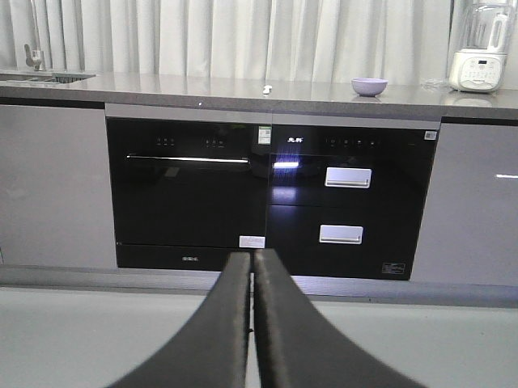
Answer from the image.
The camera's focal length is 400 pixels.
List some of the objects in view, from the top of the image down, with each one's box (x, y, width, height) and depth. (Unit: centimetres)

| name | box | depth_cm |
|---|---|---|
| metal faucet | [24, 0, 21, 70] | 180.2 |
| white blender | [449, 3, 66, 89] | 167.3 |
| purple bowl | [351, 78, 37, 18] | 146.9 |
| small white object | [258, 126, 13, 19] | 142.8 |
| small white object | [424, 131, 13, 10] | 142.0 |
| small white object | [325, 167, 47, 21] | 148.2 |
| small white object | [319, 225, 44, 20] | 156.4 |
| small white object | [239, 235, 26, 14] | 158.1 |

